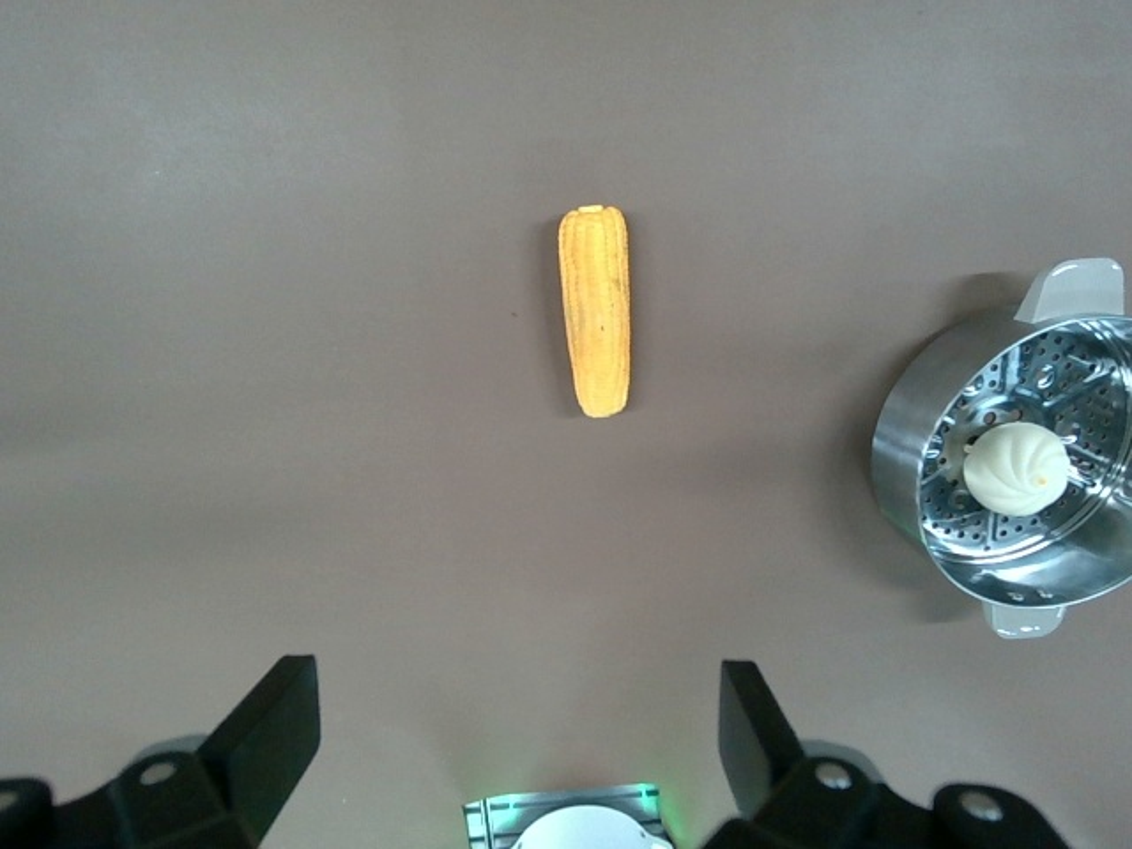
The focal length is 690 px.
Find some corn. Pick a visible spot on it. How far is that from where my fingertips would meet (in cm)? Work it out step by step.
Where the fingertips would meet: pixel (525, 676), depth ~ 16.4 cm
Corn: pixel (591, 230), depth ~ 47.6 cm
Forward = object depth - fingertip depth = 47.6 - 16.4 = 31.2 cm
Right of the fingertips ~ 2.6 cm
Down from the fingertips ~ -19.7 cm
Distance = sqrt(forward**2 + right**2 + down**2) = sqrt(31.2**2 + 2.6**2 + (-19.7)**2) = 37.0 cm
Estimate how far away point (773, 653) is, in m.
0.64
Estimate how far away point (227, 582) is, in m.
0.59
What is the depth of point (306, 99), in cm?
48.1
